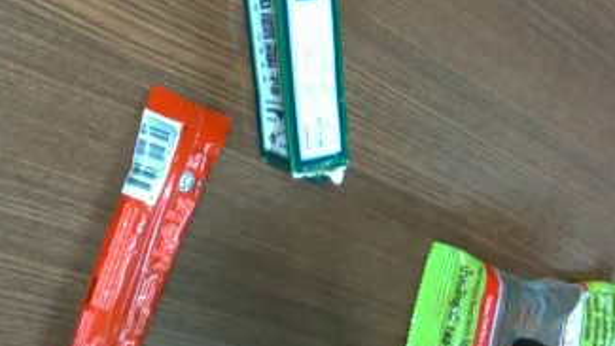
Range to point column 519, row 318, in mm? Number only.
358

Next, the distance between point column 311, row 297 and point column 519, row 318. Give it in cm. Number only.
13.5

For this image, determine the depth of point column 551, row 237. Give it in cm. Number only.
36.1

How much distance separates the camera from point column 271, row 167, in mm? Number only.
260

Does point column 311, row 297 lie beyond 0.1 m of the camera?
Yes.

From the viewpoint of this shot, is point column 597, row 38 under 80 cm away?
Yes.

